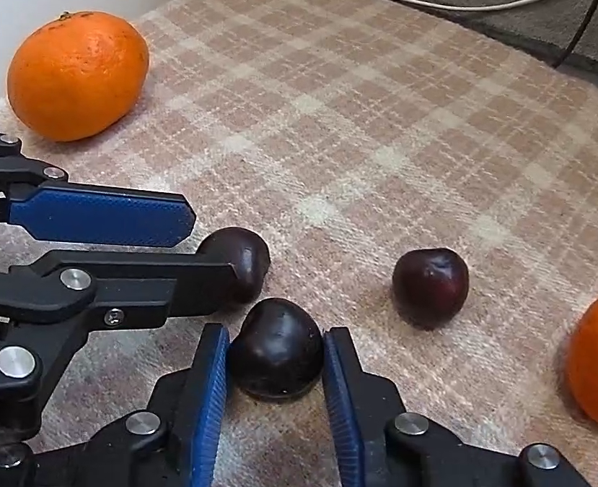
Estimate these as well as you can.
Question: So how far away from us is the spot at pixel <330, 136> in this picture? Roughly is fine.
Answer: 18 cm

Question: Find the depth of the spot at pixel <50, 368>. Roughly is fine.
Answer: 7 cm

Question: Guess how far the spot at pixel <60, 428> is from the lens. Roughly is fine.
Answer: 11 cm

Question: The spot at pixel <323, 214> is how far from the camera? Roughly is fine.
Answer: 16 cm

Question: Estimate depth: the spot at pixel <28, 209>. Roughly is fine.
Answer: 11 cm

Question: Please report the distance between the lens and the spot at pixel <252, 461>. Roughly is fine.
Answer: 11 cm

